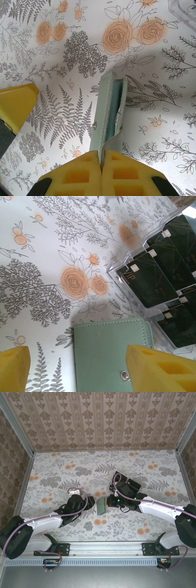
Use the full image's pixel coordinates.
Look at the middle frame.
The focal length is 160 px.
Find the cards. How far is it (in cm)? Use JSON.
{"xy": [156, 273], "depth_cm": 22.6}
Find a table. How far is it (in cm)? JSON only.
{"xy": [25, 257], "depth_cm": 16.5}
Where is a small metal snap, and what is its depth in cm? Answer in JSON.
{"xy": [122, 374], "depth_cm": 14.2}
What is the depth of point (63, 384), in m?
0.15
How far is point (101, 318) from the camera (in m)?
0.21
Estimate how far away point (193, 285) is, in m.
0.23
